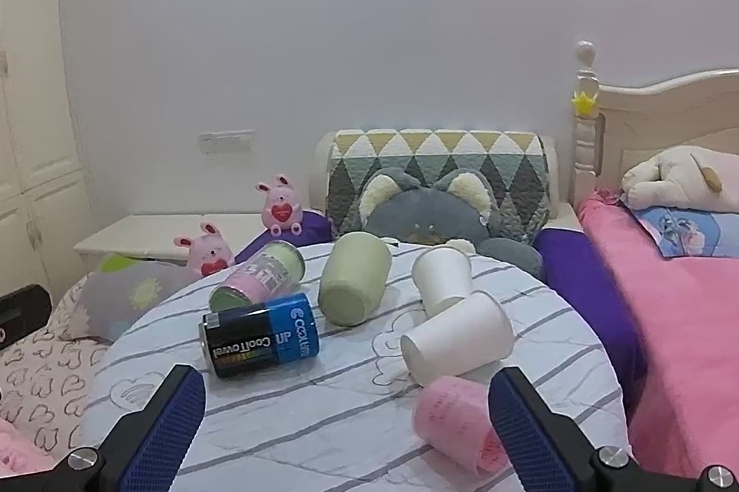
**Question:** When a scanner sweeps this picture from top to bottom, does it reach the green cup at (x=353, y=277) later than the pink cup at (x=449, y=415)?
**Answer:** no

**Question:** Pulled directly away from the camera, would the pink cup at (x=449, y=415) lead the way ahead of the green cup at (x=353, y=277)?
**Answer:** no

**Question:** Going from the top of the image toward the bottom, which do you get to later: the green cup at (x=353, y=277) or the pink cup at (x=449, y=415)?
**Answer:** the pink cup

